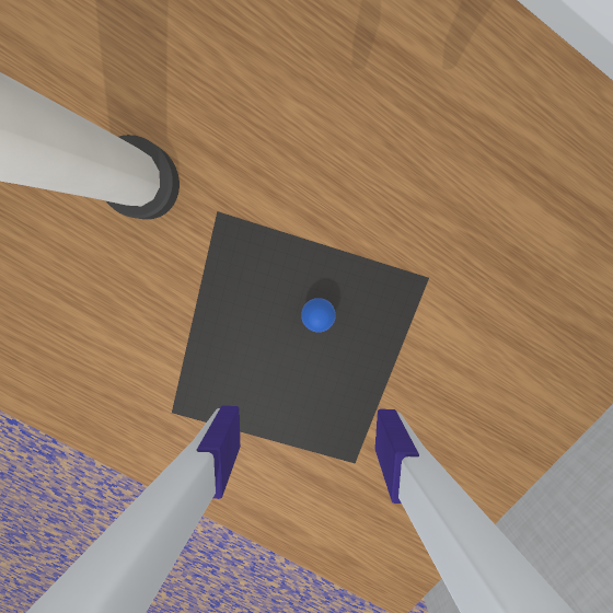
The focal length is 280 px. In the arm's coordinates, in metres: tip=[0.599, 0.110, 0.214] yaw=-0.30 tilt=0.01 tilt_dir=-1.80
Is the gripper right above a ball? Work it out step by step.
Ball: at (317, 314)
Going straight down, the gripper lands at: (309, 310)
Gap right in the image ~ 0.009 m
Gap up in the image ~ -0.003 m
Image right, in the arm's axes = (cos(yaw), sin(yaw)) = (cos(-0.30), sin(-0.30)) = (0.955, -0.296)
Image up, in the arm's axes = (-sin(yaw), cos(yaw)) = (0.296, 0.955)
Move = gap right * image right + gap up * image up = 0.009 * (0.955, -0.296) + (-0.003) * (0.296, 0.955) = (0.008, -0.006) m
Target = tip + move = (0.599, 0.110) + (0.008, -0.006) = (0.607, 0.104) m
Distance to move = sqrt(0.008**2 + (-0.006)**2) = 0.010 m
Lined up (within 0.02 m)? 0.010 < 0.02, so yes
